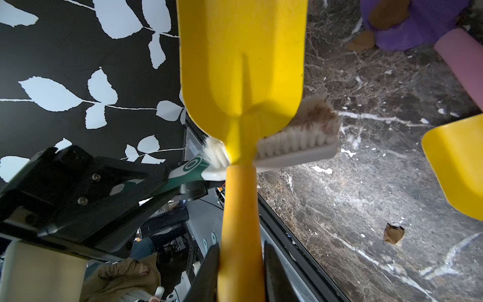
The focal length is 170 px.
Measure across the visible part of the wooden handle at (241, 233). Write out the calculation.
True size ≈ 1.9 cm
Endpoints: (222, 233), (260, 233)
Size in the image = 260 - 222 = 38 px
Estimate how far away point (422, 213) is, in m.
0.182
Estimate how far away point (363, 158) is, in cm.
21.8
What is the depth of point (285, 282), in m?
0.061
